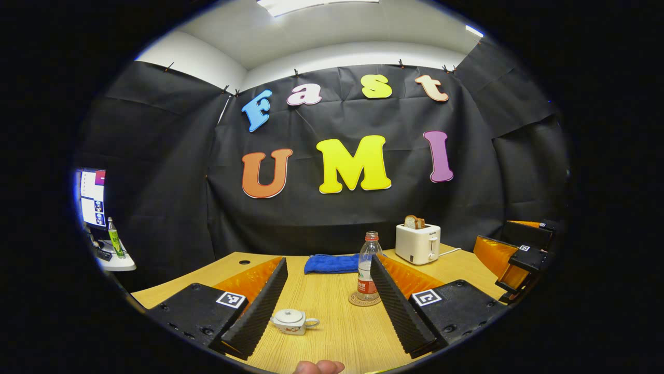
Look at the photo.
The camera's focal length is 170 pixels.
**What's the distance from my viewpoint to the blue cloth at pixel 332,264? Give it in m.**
0.599 m.

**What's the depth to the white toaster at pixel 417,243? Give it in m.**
0.510 m.

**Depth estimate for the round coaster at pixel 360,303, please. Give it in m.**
0.324 m.

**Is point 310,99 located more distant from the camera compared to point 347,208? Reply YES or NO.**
YES.

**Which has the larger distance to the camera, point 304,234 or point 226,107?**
Point 226,107.

